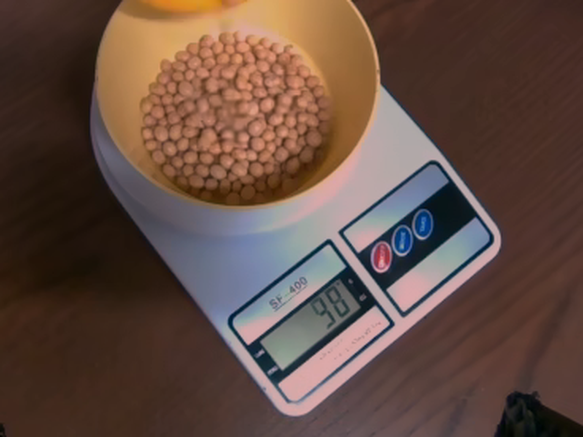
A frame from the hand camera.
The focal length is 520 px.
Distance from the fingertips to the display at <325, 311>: 17cm.
